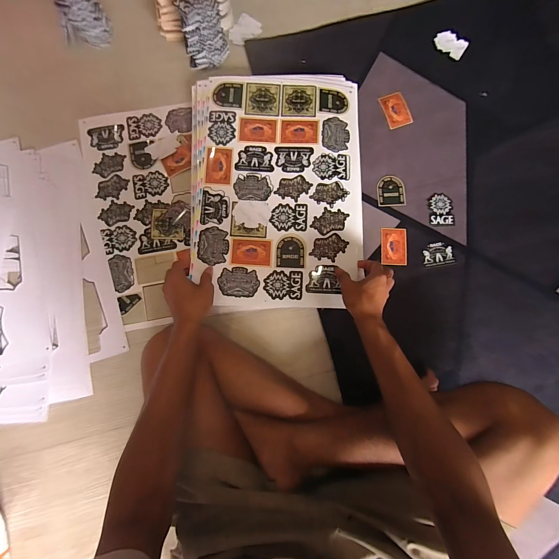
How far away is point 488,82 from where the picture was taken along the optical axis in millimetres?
610

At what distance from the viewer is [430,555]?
365 millimetres

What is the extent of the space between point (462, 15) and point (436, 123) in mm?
275

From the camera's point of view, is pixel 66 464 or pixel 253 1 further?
pixel 253 1

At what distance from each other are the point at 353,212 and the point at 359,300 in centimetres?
19.8

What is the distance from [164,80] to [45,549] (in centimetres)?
98.3

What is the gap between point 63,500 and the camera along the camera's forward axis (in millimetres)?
526

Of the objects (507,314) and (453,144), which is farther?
(453,144)

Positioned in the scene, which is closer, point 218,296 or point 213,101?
point 218,296

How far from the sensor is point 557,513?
50.8 cm

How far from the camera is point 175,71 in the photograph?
24.21 inches

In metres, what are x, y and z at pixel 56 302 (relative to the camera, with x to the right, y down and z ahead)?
(-0.457, 0.048, 0.556)

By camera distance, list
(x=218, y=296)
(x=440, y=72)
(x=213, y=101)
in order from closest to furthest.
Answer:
(x=218, y=296), (x=213, y=101), (x=440, y=72)

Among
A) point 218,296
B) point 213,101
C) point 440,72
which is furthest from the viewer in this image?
point 440,72

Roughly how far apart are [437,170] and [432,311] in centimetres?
31.4

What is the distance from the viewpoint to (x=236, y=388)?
0.46 m

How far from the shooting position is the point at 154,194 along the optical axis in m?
0.59

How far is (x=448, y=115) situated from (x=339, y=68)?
0.884ft

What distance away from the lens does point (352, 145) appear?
56.7 centimetres

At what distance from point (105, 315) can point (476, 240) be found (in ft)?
2.60

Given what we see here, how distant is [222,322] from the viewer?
558mm

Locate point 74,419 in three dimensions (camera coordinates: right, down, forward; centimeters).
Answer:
(-40.7, 27.8, 53.7)

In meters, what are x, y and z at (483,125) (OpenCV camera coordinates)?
(0.455, -0.343, 0.603)
